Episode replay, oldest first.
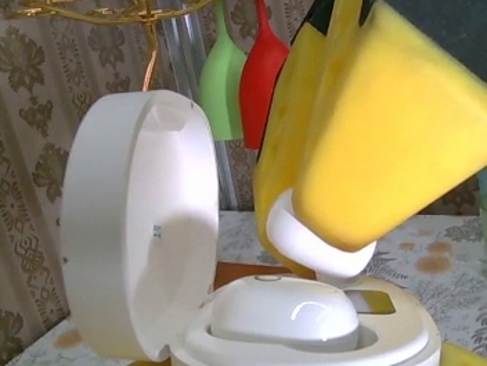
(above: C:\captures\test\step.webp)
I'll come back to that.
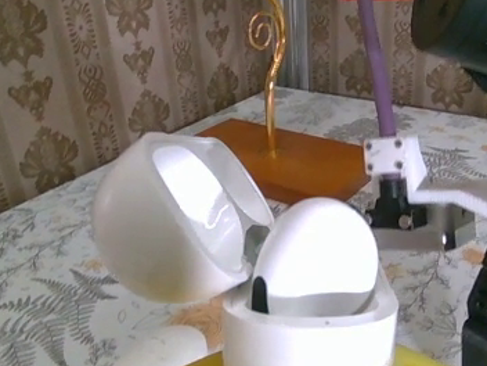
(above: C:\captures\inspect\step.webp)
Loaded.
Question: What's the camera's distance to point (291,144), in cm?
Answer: 59.4

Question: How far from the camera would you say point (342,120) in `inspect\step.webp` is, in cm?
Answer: 69.4

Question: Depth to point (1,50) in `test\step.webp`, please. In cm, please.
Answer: 61.6

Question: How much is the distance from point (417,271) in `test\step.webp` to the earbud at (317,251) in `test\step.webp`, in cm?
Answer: 53.7

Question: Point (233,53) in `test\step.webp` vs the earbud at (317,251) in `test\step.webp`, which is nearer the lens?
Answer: earbud at (317,251) in `test\step.webp`

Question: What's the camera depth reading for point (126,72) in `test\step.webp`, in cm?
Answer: 78.0

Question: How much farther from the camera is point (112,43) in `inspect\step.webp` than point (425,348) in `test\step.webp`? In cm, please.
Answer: 55.0

